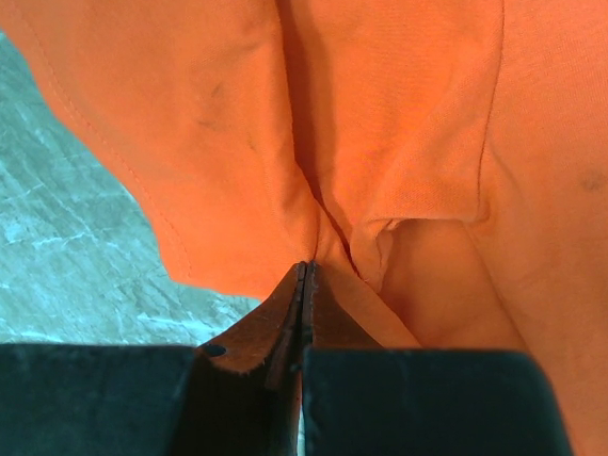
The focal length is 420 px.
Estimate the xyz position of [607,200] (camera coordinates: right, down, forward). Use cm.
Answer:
(9.3, -0.8, 12.4)

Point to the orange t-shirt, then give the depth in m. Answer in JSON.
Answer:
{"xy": [399, 109], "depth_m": 0.136}

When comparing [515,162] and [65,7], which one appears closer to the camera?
[515,162]

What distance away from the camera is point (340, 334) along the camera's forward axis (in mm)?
86

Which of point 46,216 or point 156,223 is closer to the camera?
point 156,223

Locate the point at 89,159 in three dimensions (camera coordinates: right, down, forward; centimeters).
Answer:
(-10.6, -3.4, 20.9)

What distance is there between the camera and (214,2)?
0.431 feet

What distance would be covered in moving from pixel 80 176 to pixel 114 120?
0.232 ft

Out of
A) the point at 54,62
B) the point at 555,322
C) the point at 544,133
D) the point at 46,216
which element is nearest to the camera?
the point at 544,133

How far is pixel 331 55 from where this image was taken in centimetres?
13.8

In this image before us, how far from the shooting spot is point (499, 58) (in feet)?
0.385

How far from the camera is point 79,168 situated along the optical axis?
21.4cm

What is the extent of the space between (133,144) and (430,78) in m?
0.111

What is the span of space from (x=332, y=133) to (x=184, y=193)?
6.3 cm

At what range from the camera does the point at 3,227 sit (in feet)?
0.841

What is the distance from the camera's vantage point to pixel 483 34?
117 millimetres

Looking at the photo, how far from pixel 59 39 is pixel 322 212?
119 millimetres

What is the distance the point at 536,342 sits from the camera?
0.480 feet
